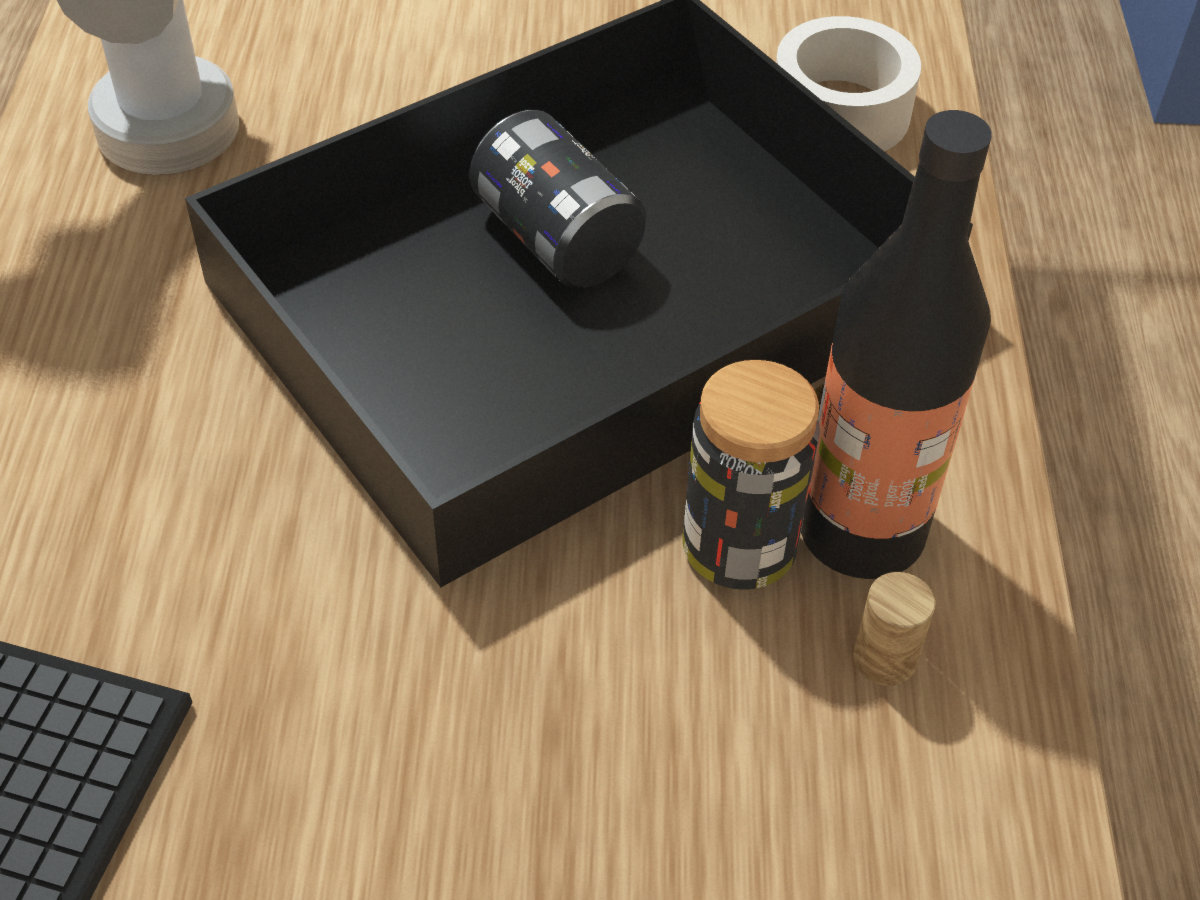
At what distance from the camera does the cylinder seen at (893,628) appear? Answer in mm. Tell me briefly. About 857 millimeters.
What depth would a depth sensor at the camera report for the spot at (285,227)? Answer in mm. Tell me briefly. Roughly 1092 millimeters from the viewpoint.
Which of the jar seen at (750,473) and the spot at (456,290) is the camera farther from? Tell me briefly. The spot at (456,290) is farther.
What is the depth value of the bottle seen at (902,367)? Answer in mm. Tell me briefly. It's roughly 806 millimeters from the lens.
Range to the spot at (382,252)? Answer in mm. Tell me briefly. Close to 1106 millimeters.
